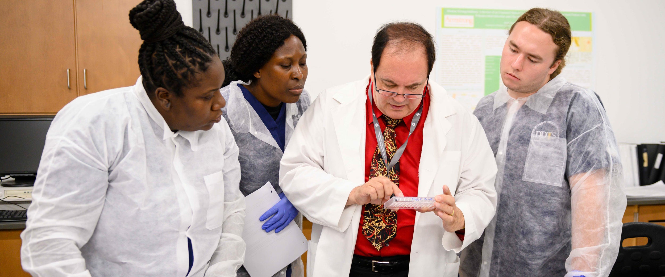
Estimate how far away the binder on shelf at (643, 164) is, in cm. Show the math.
Endpoints: (642, 144), (645, 185)
Real size ≈ 30.6 cm
Apparent size = √((645 − 642)² + (185 − 144)²) = 41 px
Focal length ≈ 380 px
Depth = focal length × real size / apparent size = 380 × 30.6 / 41 = 283.6 cm
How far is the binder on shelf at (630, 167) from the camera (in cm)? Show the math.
Endpoints: (627, 143), (631, 186)
Real size ≈ 32.4 cm
Apparent size = √((631 − 627)² + (186 − 143)²) = 43 px
Depth = focal length × real size / apparent size = 380 × 32.4 / 43 = 286.3 cm
